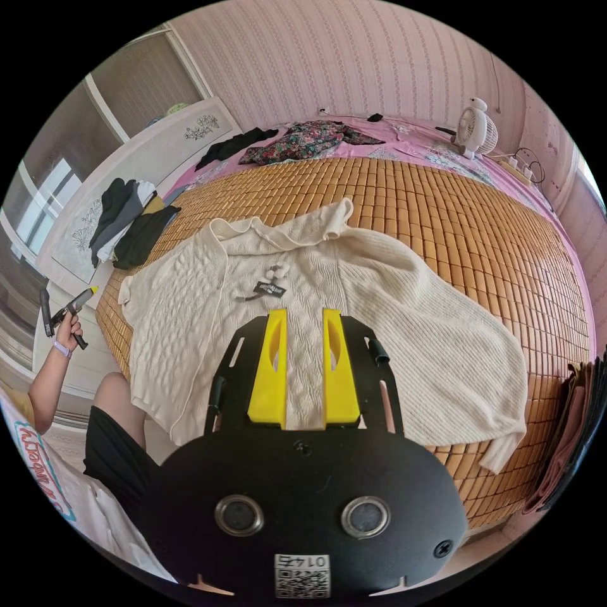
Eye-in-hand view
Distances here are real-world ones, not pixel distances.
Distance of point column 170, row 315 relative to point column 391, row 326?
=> 40.8cm
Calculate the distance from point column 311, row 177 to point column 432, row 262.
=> 38.3cm
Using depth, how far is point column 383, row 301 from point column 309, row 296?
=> 10.2cm
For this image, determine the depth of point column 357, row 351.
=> 8.2cm
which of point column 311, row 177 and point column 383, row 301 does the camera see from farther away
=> Point column 311, row 177
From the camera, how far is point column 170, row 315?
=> 31.5cm
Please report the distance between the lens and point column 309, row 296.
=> 25.2cm
